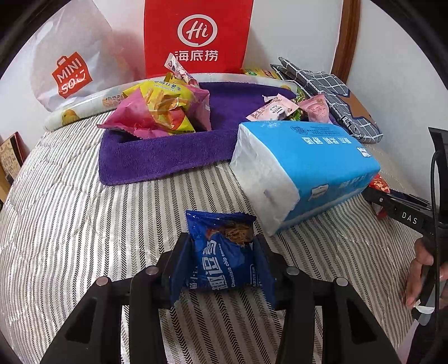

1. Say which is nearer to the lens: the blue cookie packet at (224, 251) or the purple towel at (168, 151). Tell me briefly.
The blue cookie packet is in front.
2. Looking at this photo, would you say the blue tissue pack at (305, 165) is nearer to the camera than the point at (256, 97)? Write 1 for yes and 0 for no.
1
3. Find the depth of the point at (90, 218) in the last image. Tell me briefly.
Roughly 12.6 cm.
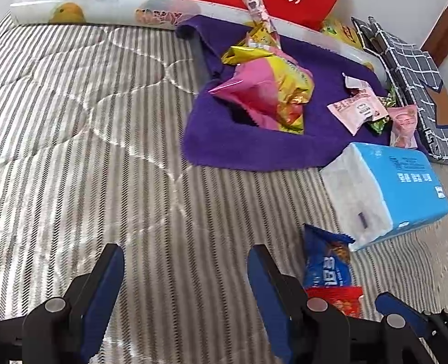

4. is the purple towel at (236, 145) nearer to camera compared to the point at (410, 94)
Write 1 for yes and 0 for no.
1
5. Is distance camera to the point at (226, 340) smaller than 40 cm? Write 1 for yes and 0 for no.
1
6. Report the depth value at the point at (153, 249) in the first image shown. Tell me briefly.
11.9 cm from the camera.
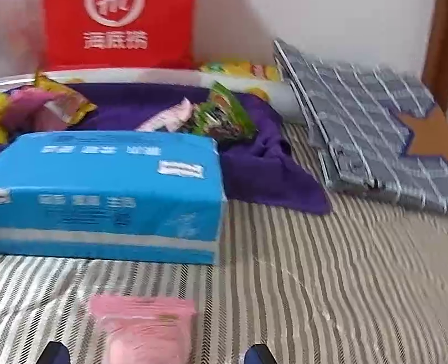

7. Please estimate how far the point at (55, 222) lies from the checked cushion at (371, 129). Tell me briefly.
~38.3 cm
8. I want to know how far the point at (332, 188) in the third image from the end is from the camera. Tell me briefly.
Close to 10.5 cm.
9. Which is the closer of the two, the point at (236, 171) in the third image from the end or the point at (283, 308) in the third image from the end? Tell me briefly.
The point at (283, 308) in the third image from the end is closest.
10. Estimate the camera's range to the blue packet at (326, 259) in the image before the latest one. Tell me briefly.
That's 20.7 cm.
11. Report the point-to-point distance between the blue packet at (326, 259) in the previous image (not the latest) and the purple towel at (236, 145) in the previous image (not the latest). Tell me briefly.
Straight line: 11.7 cm.
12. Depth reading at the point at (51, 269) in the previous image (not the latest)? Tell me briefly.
Maybe 15.0 cm.
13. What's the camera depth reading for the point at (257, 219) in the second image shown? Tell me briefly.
Approximately 22.6 cm.
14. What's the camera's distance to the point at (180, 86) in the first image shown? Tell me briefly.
Its depth is about 14.1 cm.
